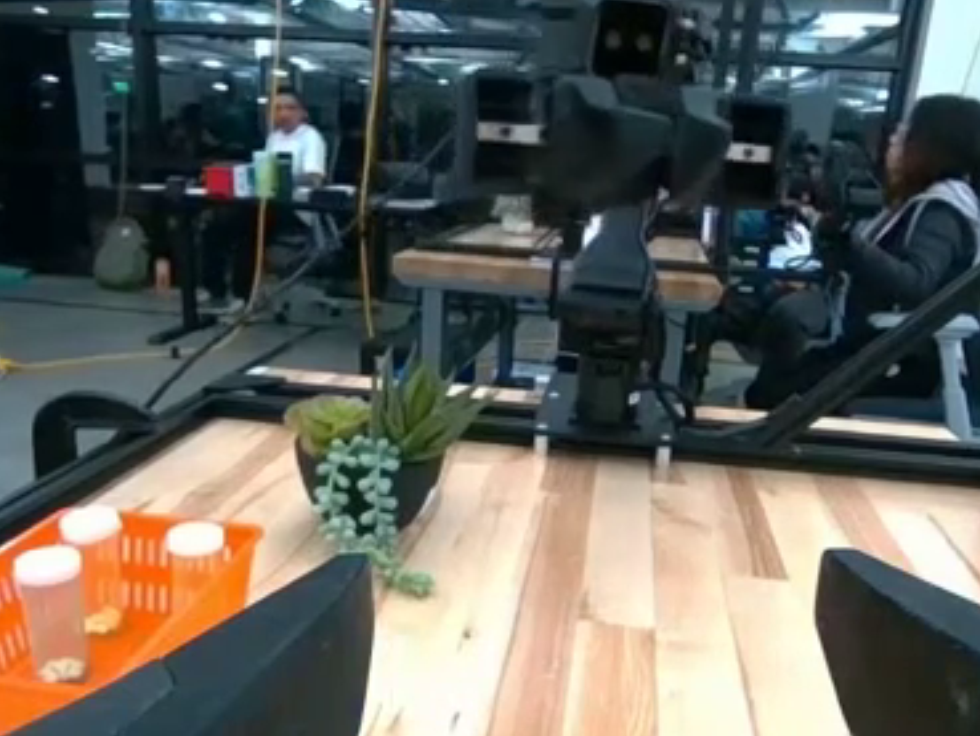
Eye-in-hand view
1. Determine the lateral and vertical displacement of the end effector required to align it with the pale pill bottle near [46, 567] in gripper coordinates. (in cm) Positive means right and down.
-22.6, 12.8
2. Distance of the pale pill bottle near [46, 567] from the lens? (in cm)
38.2
